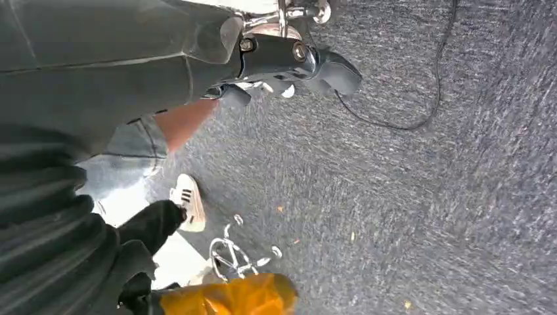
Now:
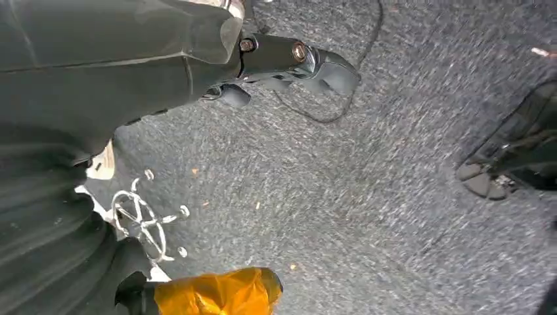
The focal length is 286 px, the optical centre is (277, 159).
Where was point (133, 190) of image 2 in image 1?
[226, 236]
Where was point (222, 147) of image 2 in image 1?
[303, 179]
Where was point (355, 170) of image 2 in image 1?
[463, 177]
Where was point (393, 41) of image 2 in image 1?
[478, 15]
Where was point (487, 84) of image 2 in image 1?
out of view
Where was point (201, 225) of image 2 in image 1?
[295, 265]
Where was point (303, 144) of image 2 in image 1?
[391, 158]
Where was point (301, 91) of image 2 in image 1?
[377, 101]
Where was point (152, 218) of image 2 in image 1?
[247, 263]
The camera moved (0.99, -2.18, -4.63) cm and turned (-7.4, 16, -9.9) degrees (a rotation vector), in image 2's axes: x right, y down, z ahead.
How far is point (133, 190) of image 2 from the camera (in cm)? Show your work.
In image 1: (226, 236)
Lens distortion: small
With the camera's turn undone = (226, 236) rotated by (7.4, -16, 9.9) degrees = (129, 185)
Shift in y = 185 - 190 = -5 px, too small to triangulate
Depth by eye: about 131.2 cm
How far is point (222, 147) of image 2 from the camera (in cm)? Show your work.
In image 1: (303, 179)
Lens distortion: small
With the camera's turn undone = (303, 179) rotated by (7.4, -16, 9.9) degrees = (222, 139)
Shift in y = 139 - 147 = -8 px, too small to triangulate
Depth by eye: about 94.4 cm
